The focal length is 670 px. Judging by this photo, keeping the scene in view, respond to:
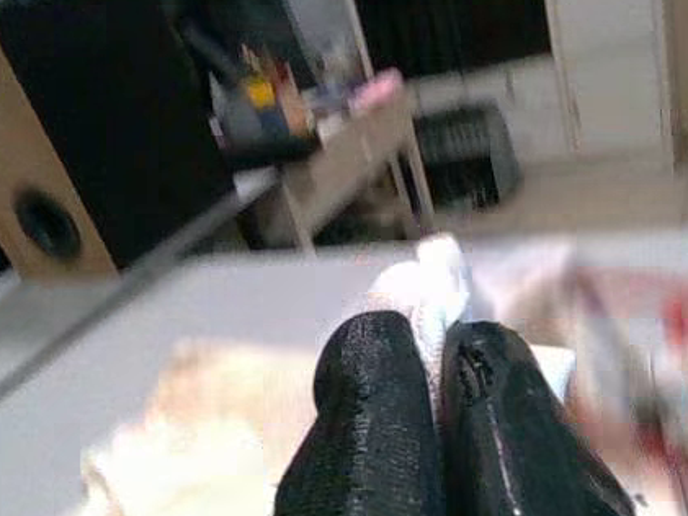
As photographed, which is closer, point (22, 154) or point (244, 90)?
point (22, 154)

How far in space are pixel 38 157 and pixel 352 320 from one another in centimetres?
87.1

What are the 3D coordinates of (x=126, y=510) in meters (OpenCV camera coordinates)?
(-0.131, 0.153, 0.402)

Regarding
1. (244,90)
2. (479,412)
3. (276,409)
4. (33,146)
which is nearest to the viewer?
(479,412)

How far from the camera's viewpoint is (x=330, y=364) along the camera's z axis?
8.2 centimetres

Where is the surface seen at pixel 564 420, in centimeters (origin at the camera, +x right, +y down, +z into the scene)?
(2.4, 1.8, 7.1)

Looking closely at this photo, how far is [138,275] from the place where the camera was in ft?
2.882

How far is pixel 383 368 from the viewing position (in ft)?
0.250

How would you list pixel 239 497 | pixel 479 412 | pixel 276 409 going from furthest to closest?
pixel 276 409 > pixel 239 497 > pixel 479 412

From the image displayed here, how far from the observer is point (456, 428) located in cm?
7.4

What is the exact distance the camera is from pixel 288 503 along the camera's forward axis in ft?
0.205

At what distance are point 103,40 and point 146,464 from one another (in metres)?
0.632

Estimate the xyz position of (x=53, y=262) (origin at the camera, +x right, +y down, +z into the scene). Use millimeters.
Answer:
(-406, 7, 955)

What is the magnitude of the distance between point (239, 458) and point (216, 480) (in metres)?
0.022

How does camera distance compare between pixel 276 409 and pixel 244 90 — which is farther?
pixel 244 90

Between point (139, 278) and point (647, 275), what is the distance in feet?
2.020

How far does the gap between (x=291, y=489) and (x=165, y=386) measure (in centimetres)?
48.8

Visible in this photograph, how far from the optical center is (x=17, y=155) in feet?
2.884

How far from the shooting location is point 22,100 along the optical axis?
824 mm

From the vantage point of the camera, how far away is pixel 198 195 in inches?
39.20

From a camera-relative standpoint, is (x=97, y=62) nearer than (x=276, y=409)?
No

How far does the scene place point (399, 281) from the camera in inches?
4.22

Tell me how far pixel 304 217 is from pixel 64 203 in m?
0.430
